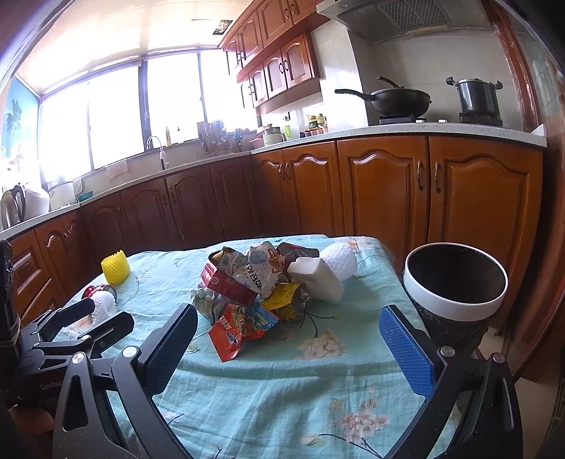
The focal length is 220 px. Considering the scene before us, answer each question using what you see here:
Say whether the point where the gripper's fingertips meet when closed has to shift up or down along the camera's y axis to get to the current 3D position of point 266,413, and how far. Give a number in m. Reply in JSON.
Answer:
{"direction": "down", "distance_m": 0.124}

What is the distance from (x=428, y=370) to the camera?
0.179ft

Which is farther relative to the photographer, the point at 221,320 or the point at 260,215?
the point at 260,215

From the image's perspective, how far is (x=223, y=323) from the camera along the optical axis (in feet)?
0.843

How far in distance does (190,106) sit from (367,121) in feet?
5.719

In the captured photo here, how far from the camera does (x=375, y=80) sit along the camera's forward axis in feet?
3.151

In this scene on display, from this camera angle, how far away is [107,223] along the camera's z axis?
1.133m

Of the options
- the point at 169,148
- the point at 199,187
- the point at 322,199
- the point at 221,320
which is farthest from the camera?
the point at 169,148

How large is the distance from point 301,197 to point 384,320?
1219 mm

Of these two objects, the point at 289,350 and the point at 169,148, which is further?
the point at 169,148

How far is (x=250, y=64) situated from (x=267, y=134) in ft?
2.420

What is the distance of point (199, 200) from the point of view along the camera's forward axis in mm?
1475

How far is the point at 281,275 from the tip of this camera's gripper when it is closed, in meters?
0.158

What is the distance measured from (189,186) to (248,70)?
49.95 inches

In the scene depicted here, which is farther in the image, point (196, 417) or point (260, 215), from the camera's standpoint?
point (260, 215)

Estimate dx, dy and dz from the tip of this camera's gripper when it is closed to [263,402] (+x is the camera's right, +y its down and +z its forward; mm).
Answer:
(-24, 120, 40)

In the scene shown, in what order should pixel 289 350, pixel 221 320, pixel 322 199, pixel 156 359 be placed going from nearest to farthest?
1. pixel 156 359
2. pixel 289 350
3. pixel 221 320
4. pixel 322 199

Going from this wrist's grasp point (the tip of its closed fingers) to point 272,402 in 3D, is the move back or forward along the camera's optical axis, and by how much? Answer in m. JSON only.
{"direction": "forward", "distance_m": 0.039}

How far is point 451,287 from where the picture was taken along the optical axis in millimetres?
349

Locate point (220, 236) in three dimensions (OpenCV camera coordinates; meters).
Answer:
(-0.512, -0.048, 1.623)

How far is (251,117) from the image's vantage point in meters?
2.076

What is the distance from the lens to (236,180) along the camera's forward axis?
158.6 cm

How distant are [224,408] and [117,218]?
153.9 cm

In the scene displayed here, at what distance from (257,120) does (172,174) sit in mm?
1327

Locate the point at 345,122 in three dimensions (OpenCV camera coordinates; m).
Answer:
(0.348, -0.717, 1.134)

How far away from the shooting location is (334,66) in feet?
3.266

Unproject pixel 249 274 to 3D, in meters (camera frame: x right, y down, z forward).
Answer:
(-0.047, 0.041, 0.269)
